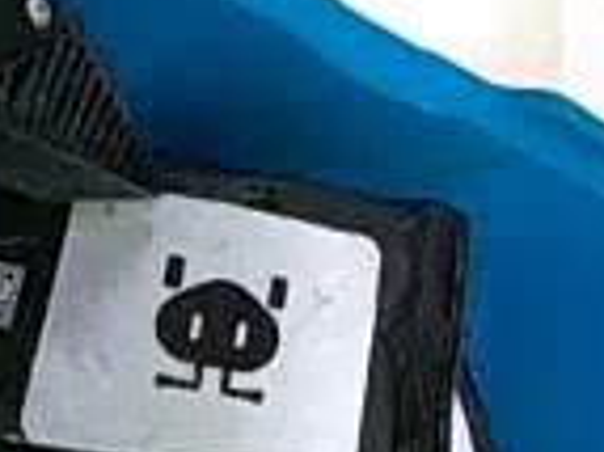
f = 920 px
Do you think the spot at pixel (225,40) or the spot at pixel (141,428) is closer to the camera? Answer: spot at pixel (141,428)
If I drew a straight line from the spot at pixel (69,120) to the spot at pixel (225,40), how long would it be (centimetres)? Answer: 5.1
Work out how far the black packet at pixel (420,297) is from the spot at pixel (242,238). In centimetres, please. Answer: 3.8
